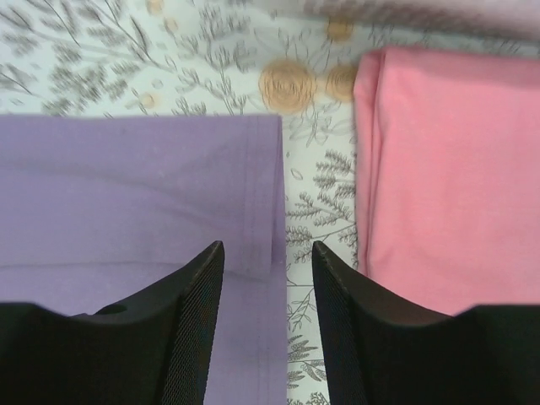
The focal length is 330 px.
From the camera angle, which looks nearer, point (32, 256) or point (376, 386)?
point (376, 386)

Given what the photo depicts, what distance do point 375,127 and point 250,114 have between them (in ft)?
0.275

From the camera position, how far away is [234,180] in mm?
227

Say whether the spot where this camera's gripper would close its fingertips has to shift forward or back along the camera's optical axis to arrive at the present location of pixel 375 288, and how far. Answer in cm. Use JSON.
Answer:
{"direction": "back", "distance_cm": 5.8}

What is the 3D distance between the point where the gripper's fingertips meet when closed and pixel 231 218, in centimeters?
8.2

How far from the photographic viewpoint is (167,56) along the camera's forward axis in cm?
22.6

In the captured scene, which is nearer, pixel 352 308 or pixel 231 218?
pixel 352 308

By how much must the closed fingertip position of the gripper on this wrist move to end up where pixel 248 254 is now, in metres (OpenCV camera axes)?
(-0.013, 0.014, 0.077)

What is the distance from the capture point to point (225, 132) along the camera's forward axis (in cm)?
22.7

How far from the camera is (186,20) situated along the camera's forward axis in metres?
0.226

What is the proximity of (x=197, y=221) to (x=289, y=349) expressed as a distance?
10.8 cm

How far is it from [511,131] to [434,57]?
69 millimetres

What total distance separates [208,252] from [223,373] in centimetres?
13.7

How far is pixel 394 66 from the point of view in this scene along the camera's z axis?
20.1 cm

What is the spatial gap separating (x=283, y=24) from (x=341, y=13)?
0.039 metres

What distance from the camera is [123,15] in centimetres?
22.4

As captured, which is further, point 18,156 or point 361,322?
point 18,156

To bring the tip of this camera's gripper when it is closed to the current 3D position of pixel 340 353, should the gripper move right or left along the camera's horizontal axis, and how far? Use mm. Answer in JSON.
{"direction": "right", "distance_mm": 20}

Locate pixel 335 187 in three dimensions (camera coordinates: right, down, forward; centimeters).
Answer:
(4.5, -1.3, 23.0)

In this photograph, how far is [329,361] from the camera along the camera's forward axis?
0.105 m

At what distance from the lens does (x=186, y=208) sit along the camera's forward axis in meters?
0.225

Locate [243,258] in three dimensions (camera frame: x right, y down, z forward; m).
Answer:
(-0.018, 0.036, 0.226)

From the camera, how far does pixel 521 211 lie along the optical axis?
213 mm

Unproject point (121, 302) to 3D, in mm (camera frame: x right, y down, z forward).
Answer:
(-37, 24, 82)

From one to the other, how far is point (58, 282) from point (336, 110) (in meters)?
0.222
